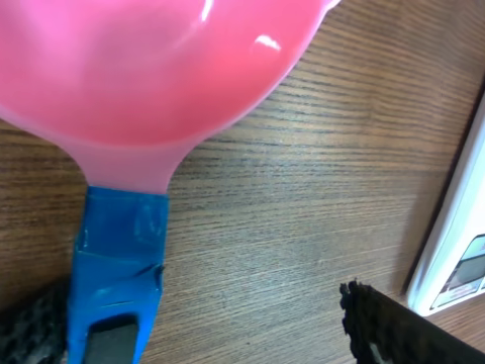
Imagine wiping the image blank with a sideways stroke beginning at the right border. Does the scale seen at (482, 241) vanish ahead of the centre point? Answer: yes
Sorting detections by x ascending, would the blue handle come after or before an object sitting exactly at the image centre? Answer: before
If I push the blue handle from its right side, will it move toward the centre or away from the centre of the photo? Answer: away from the centre
